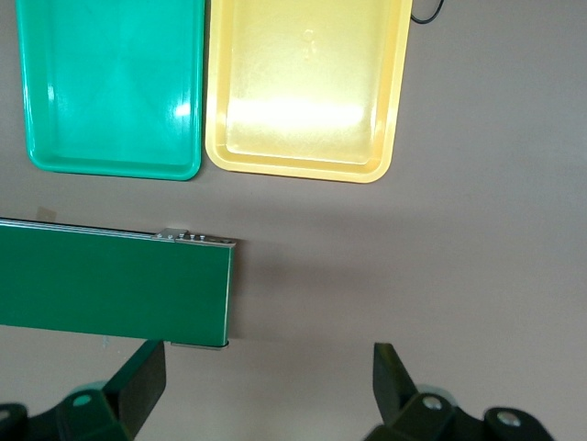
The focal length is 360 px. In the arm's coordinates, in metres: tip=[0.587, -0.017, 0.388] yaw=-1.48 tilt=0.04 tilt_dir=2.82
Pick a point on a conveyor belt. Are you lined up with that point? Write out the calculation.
Conveyor belt: at (116, 285)
Spot straight below the gripper: (290, 222)
Gap right in the picture ≈ -0.246 m
Gap up in the picture ≈ -0.075 m
Picture right, in the arm's axes = (cos(yaw), sin(yaw)) = (cos(-1.48), sin(-1.48)) = (0.091, -0.996)
Picture up, in the arm's axes = (-sin(yaw), cos(yaw)) = (0.996, 0.091)
Move = gap right · picture right + gap up · picture up = -0.246 · (0.091, -0.996) + (-0.075) · (0.996, 0.091) = (-0.097, 0.238) m
New position = tip + move = (0.587, -0.017) + (-0.097, 0.238) = (0.490, 0.221) m
Distance to move = √((-0.097)² + 0.238²) = 0.257 m
Lined up (within 0.02 m)? 0.257 ≥ 0.02, so no
